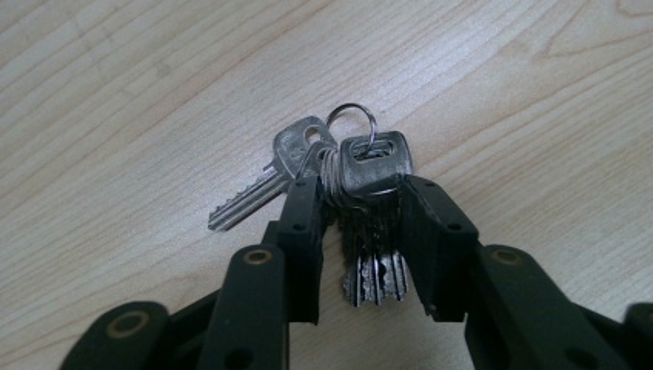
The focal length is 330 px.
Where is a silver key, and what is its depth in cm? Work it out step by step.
Pixel: (291, 145)
Endpoints: (209, 228), (324, 123)
Size in pixels = sqrt((324 - 209)^2 + (228 - 123)^2) = 156 px
Real size: about 5.3 cm
Distance from the camera = focal length * real size / size in pixels = 330 * 5.3 / 156 = 11.2 cm
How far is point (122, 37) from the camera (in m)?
0.12
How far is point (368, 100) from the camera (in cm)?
11.4
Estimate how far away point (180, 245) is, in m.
0.12
